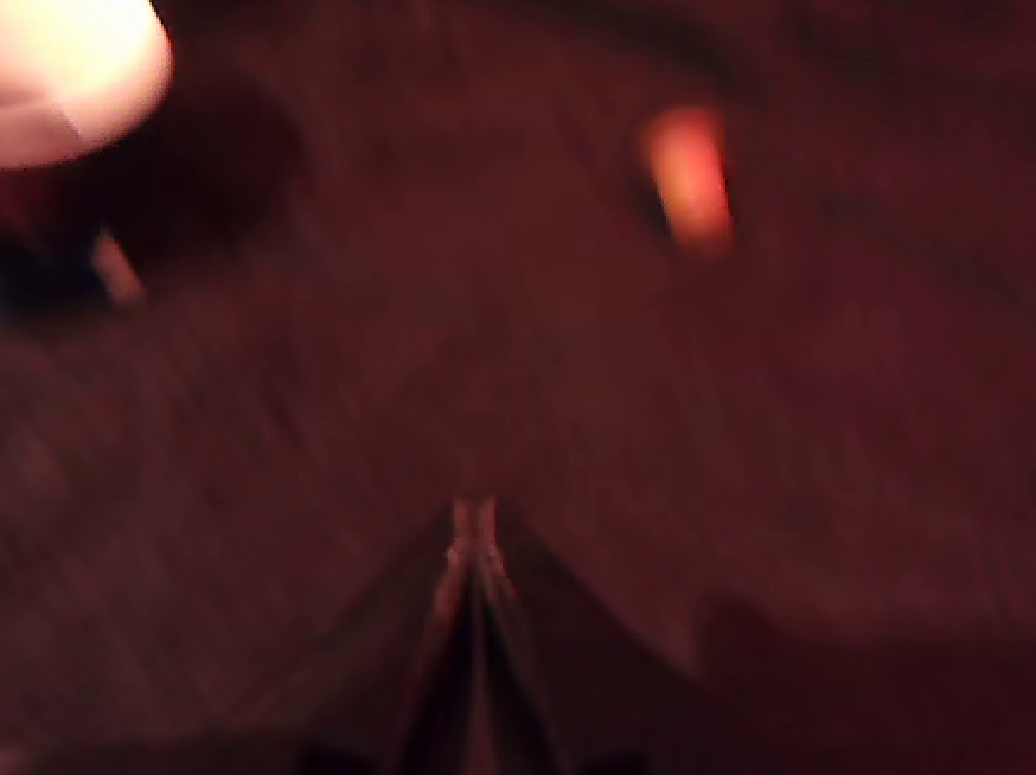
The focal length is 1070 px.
Give your best guess for how wide the orange capsule is. In centimetres, please. Number only.
2.8
